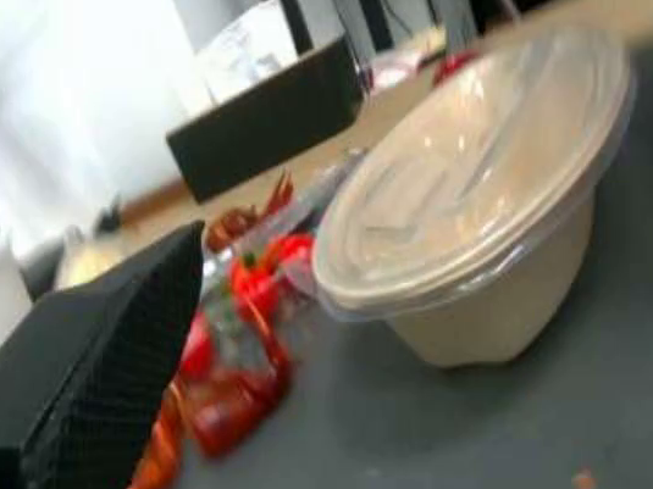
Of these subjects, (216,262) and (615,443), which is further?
(216,262)

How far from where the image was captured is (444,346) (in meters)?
0.256

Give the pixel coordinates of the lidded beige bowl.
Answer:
(481,192)

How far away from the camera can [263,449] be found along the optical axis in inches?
12.25

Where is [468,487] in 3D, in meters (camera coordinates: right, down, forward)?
(0.054, 0.069, 0.222)

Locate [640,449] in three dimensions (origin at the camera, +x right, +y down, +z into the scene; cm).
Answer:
(10.7, 5.3, 19.2)

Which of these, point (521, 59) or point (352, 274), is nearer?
point (352, 274)

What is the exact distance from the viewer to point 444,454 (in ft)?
0.790

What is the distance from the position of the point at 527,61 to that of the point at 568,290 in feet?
0.378

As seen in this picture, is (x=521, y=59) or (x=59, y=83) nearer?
(x=521, y=59)

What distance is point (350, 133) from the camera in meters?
0.696

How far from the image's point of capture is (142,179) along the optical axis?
2.926ft

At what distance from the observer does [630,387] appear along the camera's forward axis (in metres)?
0.213

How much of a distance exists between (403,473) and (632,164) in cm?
19.9

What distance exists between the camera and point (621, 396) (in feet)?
0.696

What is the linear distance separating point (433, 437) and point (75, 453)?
19.1 centimetres

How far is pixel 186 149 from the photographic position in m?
0.761

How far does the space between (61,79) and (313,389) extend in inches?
28.59
